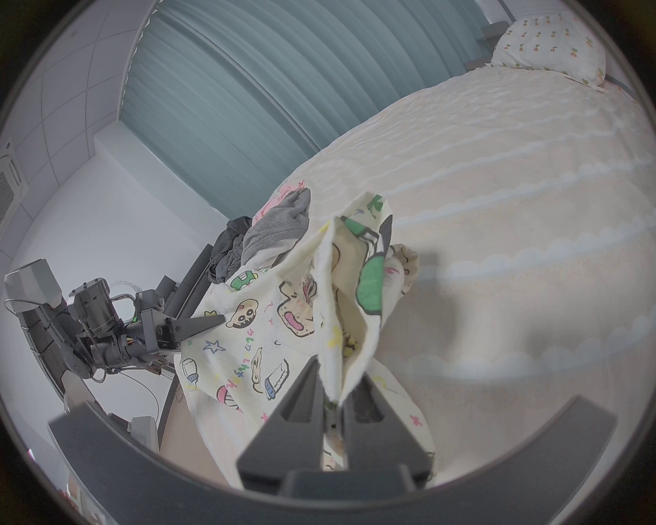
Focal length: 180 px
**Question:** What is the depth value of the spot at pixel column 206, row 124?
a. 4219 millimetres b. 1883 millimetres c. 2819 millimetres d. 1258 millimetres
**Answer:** d

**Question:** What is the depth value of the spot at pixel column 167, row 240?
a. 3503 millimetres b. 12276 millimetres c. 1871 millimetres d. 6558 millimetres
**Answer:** c

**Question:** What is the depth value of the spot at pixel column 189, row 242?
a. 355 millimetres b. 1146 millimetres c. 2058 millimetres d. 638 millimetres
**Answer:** c

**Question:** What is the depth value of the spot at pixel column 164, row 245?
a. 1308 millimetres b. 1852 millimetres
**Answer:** b

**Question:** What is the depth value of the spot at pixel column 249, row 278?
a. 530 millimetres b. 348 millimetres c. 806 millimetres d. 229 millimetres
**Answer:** d

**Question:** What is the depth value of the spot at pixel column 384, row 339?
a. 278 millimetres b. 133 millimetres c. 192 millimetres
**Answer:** b

